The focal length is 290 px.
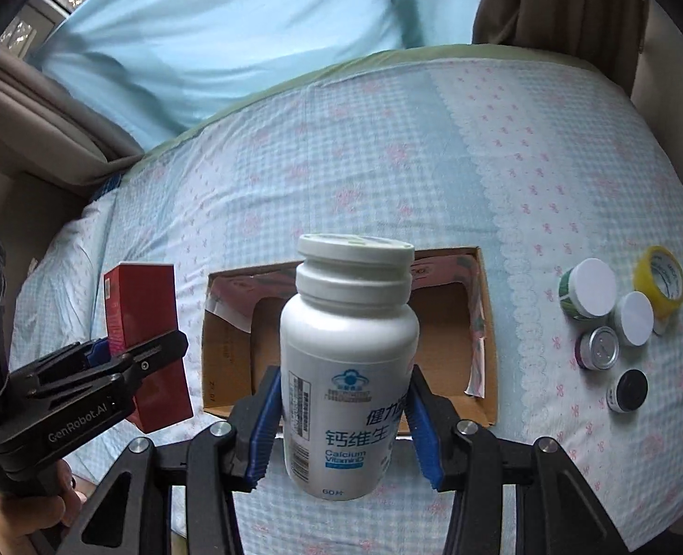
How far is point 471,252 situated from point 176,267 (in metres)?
0.51

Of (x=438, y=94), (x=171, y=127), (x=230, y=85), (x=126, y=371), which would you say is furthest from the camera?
(x=171, y=127)

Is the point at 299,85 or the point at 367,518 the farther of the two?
the point at 299,85

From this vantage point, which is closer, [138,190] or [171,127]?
[138,190]

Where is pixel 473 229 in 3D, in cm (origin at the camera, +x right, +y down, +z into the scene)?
(17.0, -6.4, 33.8)

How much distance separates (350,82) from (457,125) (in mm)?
249

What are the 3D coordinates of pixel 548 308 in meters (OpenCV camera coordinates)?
(0.252, 0.033, 0.282)

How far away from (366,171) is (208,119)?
0.52 meters

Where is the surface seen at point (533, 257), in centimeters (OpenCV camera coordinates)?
(24.2, -3.0, 30.3)

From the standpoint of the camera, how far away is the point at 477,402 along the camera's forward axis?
0.24m

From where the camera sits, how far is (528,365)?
272mm

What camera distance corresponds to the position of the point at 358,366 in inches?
3.21

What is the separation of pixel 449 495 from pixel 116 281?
0.38 m

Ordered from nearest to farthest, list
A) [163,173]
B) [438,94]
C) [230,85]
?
1. [438,94]
2. [163,173]
3. [230,85]

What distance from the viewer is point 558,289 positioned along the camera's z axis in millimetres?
283

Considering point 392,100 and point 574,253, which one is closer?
point 574,253

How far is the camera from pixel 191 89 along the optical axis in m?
0.74

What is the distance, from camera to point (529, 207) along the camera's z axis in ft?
1.05

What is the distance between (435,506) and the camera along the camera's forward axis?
0.25 m

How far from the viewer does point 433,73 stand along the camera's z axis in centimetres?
43.4

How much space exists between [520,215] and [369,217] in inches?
8.28

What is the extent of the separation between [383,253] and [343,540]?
0.39 meters

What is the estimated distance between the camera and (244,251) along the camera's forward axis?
0.45 m
